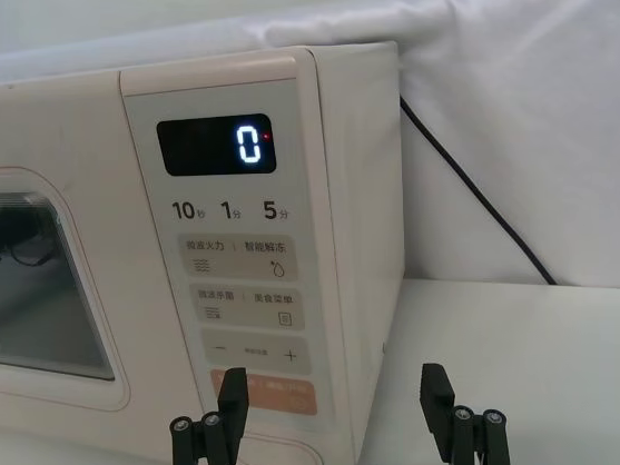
- gripper opening for the display located at 216,146 (centimetres): 2.4
- distance camera to the display located at 216,146 (centimetres): 18.2
